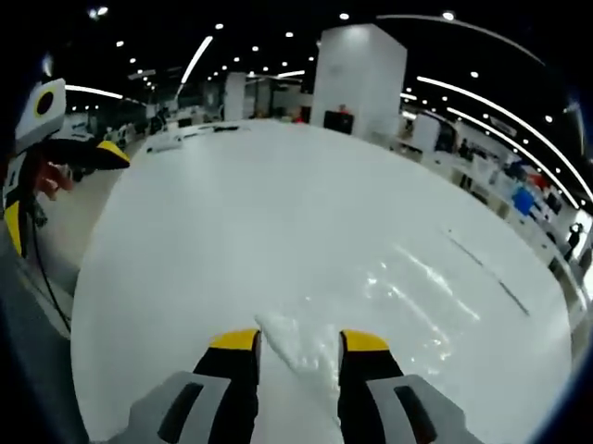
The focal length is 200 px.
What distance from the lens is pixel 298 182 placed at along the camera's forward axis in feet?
1.300

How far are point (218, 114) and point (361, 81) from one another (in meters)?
4.023

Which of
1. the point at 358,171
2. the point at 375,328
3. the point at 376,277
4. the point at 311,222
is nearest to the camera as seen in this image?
the point at 375,328

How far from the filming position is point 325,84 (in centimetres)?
221.9

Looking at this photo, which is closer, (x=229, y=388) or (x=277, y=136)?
(x=229, y=388)

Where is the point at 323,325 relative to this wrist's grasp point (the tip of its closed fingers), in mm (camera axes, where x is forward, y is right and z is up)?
(32, 12, -23)

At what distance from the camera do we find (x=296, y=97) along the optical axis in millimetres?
4245

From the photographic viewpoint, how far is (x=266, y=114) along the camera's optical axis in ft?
15.200

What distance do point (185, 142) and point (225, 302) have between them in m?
0.844

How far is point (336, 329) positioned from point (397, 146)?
291.8 centimetres

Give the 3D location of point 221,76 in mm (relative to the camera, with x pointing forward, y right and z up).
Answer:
(3670, -2030, 4314)

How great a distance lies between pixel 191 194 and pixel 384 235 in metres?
0.340

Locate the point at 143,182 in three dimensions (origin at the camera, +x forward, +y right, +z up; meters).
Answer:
(0.364, -0.383, 0.133)

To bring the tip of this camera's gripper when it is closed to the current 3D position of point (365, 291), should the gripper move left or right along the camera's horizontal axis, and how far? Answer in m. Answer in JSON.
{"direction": "right", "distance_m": 0.060}

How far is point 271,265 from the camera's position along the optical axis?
0.688ft

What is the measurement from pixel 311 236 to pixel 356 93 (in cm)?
264.4

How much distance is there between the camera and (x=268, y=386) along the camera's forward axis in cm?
11.2

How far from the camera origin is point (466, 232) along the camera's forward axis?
12.94 inches

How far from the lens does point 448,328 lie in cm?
15.1

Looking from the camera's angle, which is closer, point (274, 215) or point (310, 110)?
point (274, 215)

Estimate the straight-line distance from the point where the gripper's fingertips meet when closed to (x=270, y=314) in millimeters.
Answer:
52

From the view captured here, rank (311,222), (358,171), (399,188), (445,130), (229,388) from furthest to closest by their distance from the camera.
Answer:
(445,130) > (358,171) > (399,188) > (311,222) > (229,388)

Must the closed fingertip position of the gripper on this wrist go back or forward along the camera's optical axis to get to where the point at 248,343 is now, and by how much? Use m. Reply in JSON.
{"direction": "back", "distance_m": 0.046}

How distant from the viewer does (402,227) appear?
12.04 inches

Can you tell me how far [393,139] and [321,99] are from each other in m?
1.217

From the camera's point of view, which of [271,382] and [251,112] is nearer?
[271,382]

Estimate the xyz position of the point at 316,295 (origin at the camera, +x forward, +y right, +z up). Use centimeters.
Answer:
(18.5, 1.9, -5.8)
